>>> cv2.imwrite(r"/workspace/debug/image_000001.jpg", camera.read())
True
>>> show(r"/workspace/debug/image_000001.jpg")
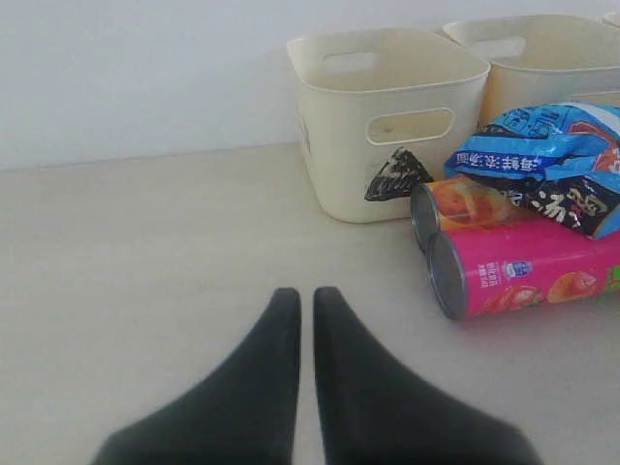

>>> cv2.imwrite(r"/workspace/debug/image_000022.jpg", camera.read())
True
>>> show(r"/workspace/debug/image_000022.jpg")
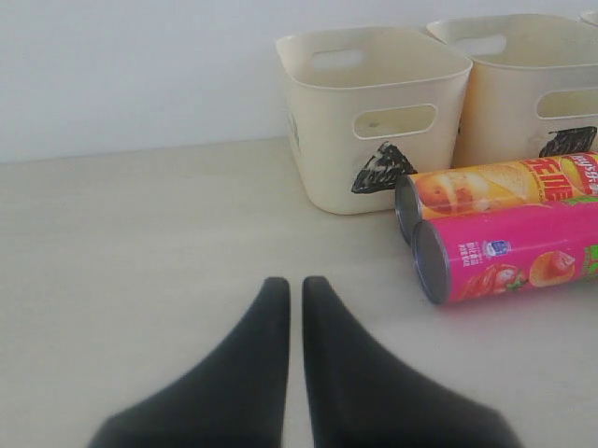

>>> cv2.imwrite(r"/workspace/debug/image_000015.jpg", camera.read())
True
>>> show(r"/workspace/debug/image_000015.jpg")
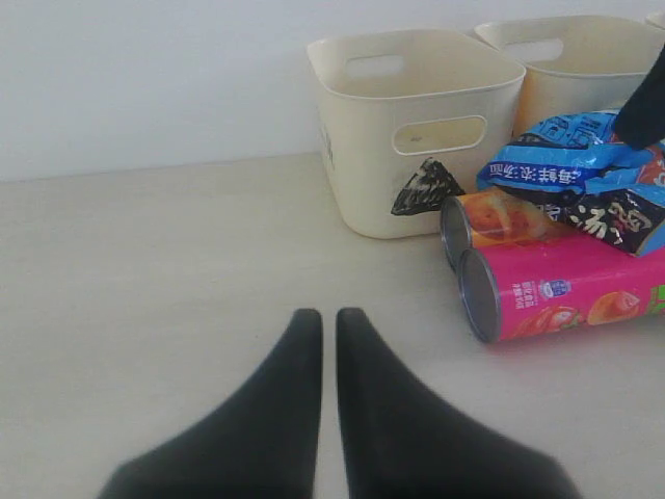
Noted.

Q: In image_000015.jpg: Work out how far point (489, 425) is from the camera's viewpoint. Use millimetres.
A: 315 mm
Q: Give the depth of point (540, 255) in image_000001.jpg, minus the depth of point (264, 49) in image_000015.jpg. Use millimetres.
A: -270 mm
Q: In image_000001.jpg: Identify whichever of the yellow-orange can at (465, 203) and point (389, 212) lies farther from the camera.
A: Point (389, 212)
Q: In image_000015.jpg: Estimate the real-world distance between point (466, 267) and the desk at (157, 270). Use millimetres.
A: 276 mm
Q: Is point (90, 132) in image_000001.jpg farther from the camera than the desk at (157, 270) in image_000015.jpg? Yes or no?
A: Yes
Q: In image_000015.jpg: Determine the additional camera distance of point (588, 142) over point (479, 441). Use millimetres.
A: 276 mm
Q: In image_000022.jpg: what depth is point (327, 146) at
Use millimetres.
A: 442 mm
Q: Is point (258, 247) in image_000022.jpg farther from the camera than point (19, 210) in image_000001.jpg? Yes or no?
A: No
